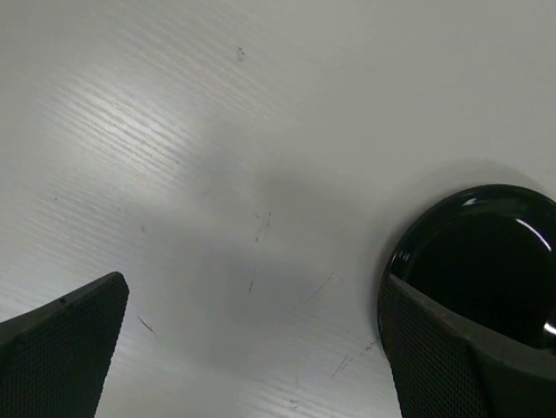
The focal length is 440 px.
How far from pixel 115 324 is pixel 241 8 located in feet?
0.630

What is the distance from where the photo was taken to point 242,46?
0.254m

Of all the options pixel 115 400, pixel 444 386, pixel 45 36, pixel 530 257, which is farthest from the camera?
pixel 530 257

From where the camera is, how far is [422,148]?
10.92 inches

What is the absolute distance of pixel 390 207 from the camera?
0.910ft

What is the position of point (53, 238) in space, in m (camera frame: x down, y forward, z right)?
(0.017, 0.247, -0.129)

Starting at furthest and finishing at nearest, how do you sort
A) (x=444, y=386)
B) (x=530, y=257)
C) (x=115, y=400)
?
(x=530, y=257) > (x=115, y=400) > (x=444, y=386)

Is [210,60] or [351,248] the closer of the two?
[210,60]

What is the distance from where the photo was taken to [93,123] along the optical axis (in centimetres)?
24.5

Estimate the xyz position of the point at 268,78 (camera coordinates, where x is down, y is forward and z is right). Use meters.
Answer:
(-0.075, 0.258, -0.006)

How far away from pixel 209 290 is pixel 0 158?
0.138m

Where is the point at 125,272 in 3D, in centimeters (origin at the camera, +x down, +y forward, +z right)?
(3.7, 25.5, -9.0)

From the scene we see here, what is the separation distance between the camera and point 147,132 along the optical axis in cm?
25.0

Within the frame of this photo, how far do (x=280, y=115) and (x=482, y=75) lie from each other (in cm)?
13.1

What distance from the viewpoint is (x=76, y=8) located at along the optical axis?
0.781 feet

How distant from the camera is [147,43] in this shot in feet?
0.806

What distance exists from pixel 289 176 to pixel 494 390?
20.3 cm

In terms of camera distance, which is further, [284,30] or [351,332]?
[351,332]

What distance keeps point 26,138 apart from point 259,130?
130 millimetres

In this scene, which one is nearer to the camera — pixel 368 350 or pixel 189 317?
pixel 189 317

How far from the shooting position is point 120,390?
261mm

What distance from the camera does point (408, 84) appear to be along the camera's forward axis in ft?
0.892

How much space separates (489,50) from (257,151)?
0.158 metres
